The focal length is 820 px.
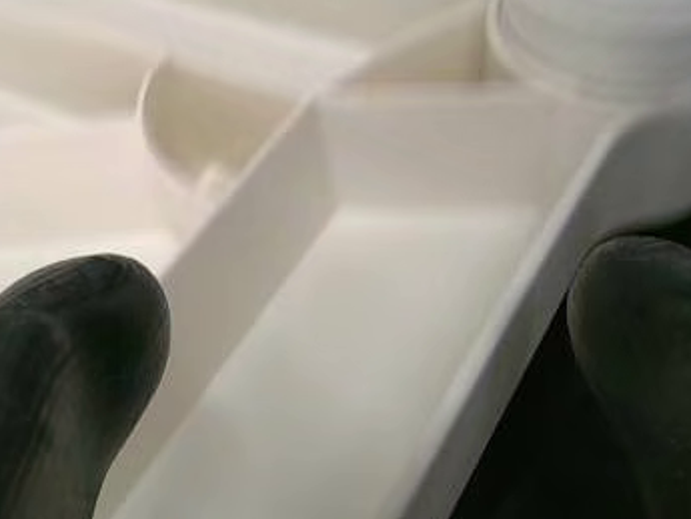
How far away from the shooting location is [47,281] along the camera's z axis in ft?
0.277

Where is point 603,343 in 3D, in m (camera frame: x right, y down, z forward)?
(0.029, 0.009, 0.094)

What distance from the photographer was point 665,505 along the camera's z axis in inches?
3.25

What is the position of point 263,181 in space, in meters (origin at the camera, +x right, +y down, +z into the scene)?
(-0.016, -0.015, 0.154)

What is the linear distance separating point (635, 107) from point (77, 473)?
0.123 metres

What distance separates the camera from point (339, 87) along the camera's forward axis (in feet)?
0.554

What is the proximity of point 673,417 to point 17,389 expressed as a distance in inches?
2.33

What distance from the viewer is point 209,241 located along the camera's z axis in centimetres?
14.4

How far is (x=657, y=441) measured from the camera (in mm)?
82

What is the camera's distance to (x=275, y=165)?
155mm

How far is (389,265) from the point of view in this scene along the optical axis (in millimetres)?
162

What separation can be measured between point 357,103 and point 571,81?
4.1 centimetres

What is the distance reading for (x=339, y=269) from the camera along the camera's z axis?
6.43 inches

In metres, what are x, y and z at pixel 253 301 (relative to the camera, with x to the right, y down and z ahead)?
(-0.018, 0.008, 0.156)

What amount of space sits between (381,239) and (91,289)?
0.295ft

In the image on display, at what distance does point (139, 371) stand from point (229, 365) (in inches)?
2.47

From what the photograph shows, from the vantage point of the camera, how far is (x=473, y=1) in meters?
0.172

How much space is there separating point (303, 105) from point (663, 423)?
10.3 centimetres
